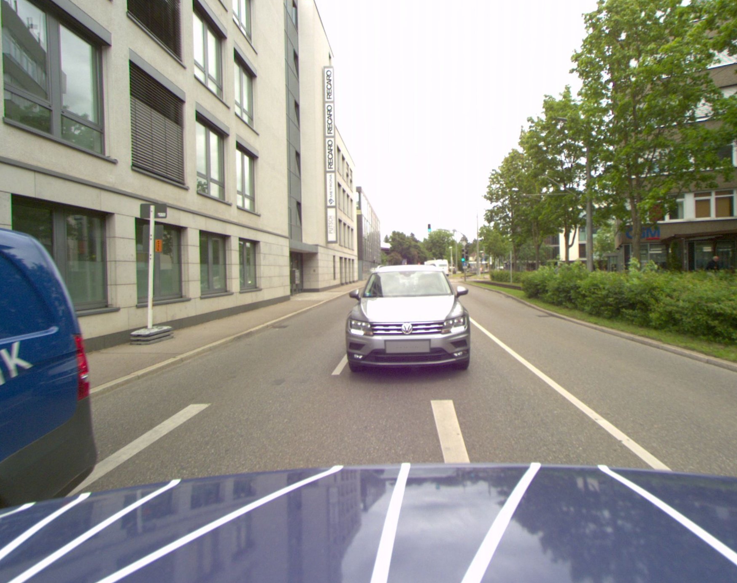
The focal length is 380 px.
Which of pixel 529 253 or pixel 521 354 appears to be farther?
pixel 529 253

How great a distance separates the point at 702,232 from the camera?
23.1 metres

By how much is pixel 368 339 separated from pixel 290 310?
1174 cm

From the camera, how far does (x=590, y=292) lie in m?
10.6

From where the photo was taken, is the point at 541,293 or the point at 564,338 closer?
the point at 564,338

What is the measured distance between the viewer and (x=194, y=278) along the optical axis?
38.1 ft

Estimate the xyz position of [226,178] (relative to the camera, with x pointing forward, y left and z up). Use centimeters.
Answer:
(1380, 483, 397)

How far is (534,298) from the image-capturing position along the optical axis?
56.9ft

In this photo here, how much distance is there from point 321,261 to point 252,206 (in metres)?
11.2

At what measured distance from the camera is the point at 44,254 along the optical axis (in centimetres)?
734

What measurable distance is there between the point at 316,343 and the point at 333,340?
0.47 m

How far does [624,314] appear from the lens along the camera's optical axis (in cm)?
967

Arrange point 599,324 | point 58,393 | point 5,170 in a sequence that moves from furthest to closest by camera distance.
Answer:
point 599,324, point 5,170, point 58,393

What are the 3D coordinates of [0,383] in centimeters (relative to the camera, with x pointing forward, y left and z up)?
(205, 173, -43)

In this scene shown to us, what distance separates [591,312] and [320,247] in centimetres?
1966

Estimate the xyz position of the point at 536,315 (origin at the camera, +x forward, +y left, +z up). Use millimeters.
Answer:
(13369, -6124, -873)

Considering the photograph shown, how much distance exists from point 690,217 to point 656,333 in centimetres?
2259

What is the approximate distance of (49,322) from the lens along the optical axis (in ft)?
7.91

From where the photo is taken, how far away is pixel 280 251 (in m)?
18.9

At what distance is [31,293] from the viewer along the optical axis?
2.35 metres

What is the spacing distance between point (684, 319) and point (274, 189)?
53.4 ft

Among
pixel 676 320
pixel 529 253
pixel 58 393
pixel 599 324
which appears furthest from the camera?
pixel 529 253

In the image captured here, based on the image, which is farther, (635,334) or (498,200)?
(498,200)
